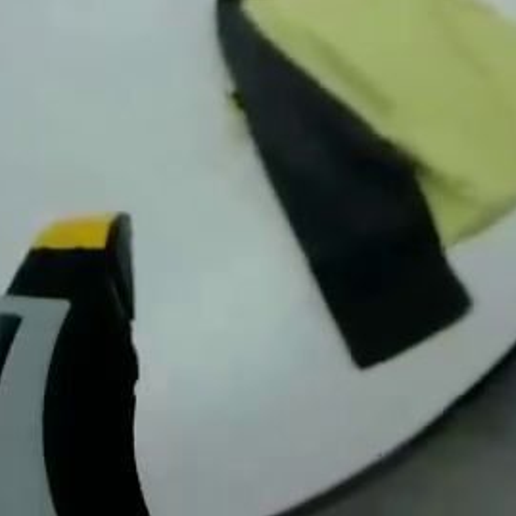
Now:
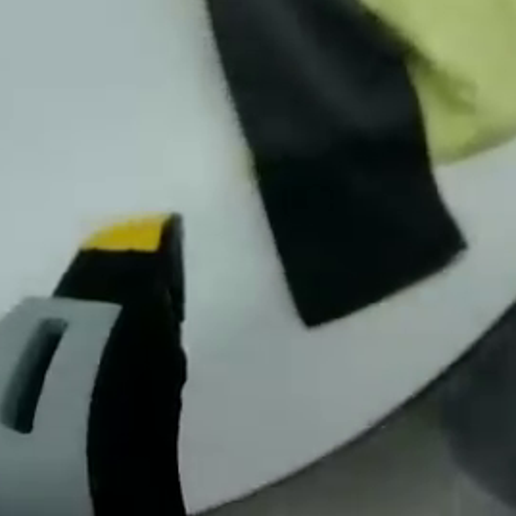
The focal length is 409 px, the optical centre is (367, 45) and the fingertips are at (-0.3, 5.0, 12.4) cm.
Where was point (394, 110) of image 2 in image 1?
[407, 216]
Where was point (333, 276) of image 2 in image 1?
[376, 331]
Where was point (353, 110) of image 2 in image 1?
[378, 222]
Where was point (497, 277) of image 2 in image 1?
[502, 322]
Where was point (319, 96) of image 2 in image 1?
[351, 217]
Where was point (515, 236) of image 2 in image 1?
[515, 292]
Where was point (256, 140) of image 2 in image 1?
[311, 255]
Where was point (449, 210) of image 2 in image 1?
[459, 278]
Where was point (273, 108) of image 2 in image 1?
[321, 236]
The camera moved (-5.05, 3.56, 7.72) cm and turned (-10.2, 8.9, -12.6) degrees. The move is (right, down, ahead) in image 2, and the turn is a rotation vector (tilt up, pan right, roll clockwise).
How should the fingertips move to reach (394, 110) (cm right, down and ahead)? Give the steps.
Match in image 1: (407, 216)
Lens distortion: significant, but it mostly cancels in the depth
Without the rotation = (407, 216) rotated by (10.2, -8.9, 12.6) degrees = (315, 134)
Parallax in x = 315 − 394 = -79 px
Pixels from centre = 315 − 367 = -52 px
Depth = (focal length × move right − pixels from centre × move ahead) / parallax = (409 × (-5.05) − (-52) × 7.72) / (-79) = (-2065.45 − (-401.44)) / (-79) = -1664.01 / (-79) = 21.1 cm
Right of the camera = (x − centre x) × depth / focal length = (394 − 367) × 21.1 / 409 = 1.4 cm
Down from the camera = (y − centre y) × depth / focal length = (110 − 45) × 21.1 / 409 = 3.4 cm
From the fingertips = (right, down, depth) − fingertips = (1.4, 3.4, 21.1) − (-0.3, 5.0, 12.4) = (1.7, -1.6, 8.7) cm
Between the fingers? no
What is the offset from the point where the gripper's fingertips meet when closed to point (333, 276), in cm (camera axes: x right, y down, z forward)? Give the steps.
Match in image 1: (376, 331)
Lens distortion: too large to triangulate
Depth by eye ≈ 15.9 cm
Right of the camera ≈ -1.5 cm
Down from the camera ≈ 10.1 cm
From the fingertips = (right, down, depth) − fingertips = (-1.5, 10.1, 15.9) − (-0.3, 5.0, 12.4) = (-1.2, 5.1, 3.5) cm
Between the fingers? no
